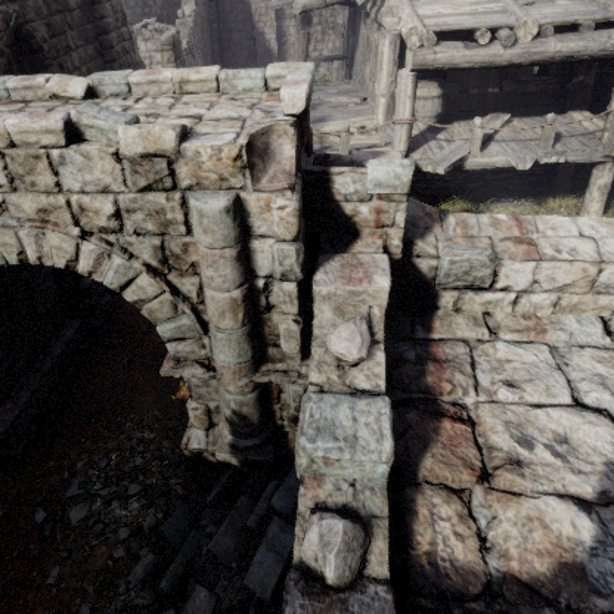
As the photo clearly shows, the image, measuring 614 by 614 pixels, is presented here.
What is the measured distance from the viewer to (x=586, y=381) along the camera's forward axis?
5474mm

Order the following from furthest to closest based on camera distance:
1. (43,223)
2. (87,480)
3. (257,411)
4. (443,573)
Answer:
(87,480) → (257,411) → (43,223) → (443,573)

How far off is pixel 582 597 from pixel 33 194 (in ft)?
19.0

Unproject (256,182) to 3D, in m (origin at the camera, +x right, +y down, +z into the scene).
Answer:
(-0.49, -1.18, 4.31)

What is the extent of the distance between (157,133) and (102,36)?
10.2m

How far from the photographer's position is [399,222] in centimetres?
534

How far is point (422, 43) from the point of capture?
373 inches

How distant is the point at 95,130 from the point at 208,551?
495 cm

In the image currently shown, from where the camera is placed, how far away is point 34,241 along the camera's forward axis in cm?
481

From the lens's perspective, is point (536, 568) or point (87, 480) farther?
point (87, 480)

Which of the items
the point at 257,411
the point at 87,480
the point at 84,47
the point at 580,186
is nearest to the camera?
the point at 257,411

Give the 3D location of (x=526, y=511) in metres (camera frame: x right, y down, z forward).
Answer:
(1.82, 1.68, 4.41)

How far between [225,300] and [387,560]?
8.58ft

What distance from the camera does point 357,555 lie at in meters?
3.70

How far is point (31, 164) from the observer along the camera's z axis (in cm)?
427

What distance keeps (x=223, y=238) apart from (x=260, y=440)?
9.81 ft

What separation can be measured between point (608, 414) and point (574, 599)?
1943 millimetres

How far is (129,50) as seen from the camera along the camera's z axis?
13.3m

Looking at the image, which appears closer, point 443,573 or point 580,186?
point 443,573

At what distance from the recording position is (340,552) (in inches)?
142

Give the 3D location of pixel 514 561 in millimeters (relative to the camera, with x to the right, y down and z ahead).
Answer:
(1585, 1943, 4108)

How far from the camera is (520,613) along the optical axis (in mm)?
3849

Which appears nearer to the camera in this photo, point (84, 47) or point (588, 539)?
point (588, 539)
